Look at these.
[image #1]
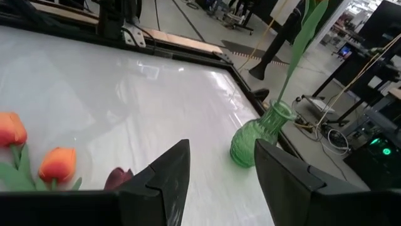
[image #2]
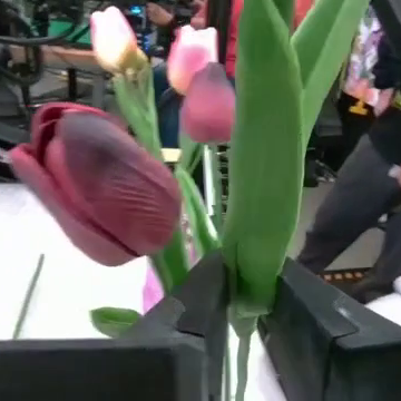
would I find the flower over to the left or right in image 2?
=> Left
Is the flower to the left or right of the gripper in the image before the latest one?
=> Left
